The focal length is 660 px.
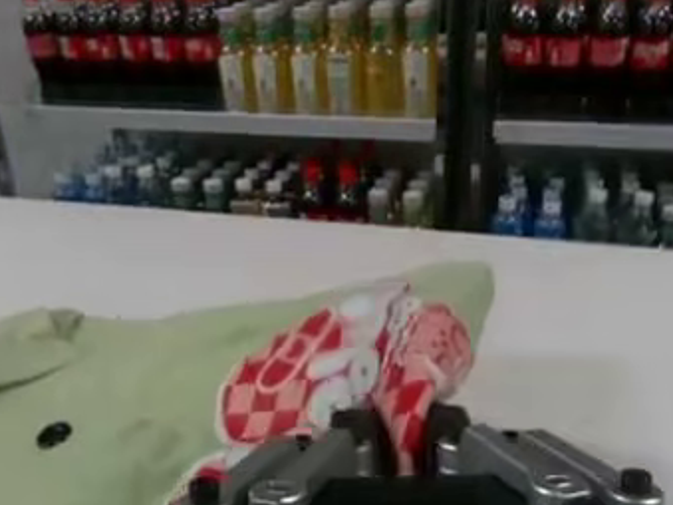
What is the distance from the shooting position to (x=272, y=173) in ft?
4.911

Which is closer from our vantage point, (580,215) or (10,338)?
(10,338)

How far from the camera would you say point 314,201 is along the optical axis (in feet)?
4.417

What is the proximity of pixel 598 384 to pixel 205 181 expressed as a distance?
1.181 m

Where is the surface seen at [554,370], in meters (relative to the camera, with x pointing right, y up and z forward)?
(0.124, -0.067, 0.362)

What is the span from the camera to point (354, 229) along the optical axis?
1.760ft

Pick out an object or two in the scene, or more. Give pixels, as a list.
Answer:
- fabric [396,370]

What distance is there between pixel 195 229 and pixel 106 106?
945 mm

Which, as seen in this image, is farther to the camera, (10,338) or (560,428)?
(10,338)

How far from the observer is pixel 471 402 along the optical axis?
1.117 feet

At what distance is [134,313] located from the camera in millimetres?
439

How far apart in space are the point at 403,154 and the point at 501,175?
22.8 centimetres

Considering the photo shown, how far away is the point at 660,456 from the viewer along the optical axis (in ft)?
0.971

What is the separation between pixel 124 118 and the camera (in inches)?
54.46

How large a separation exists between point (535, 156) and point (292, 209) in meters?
0.537

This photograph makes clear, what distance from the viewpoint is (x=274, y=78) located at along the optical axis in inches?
51.09

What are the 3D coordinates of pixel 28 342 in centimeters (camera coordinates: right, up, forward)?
(-17.6, -5.2, 38.8)
